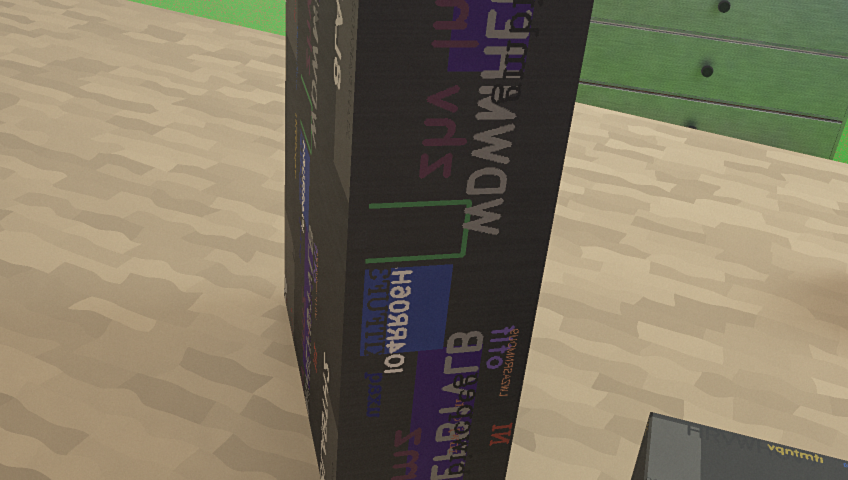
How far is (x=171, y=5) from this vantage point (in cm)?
339.2

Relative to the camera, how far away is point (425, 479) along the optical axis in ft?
1.007

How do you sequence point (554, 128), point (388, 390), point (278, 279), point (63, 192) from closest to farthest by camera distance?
point (554, 128), point (388, 390), point (278, 279), point (63, 192)

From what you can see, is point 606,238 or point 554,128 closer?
point 554,128

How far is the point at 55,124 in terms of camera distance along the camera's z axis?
59.4cm

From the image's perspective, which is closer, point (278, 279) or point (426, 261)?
point (426, 261)

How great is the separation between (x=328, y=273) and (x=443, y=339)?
0.045 m

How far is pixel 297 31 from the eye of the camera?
331 millimetres

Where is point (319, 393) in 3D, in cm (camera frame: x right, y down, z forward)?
(-3.9, 5.8, 32.6)

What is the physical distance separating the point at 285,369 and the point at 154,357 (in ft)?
0.195

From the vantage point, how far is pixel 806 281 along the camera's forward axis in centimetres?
49.9

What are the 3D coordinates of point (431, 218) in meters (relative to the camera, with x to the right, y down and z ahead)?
(0.002, -0.006, 0.251)

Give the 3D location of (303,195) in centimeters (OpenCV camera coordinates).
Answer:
(-4.7, -1.8, 34.1)

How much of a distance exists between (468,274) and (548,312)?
7.60 inches

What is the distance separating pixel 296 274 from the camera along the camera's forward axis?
380 mm

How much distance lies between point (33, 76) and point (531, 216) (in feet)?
1.762

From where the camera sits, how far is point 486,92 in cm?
23.5

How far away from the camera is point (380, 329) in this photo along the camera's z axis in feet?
0.877

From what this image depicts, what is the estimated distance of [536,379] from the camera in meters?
0.401

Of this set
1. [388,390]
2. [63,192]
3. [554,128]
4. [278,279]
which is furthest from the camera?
[63,192]

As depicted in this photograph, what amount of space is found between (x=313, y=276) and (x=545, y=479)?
124 millimetres

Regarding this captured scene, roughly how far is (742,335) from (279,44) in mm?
498

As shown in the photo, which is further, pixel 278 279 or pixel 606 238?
pixel 606 238
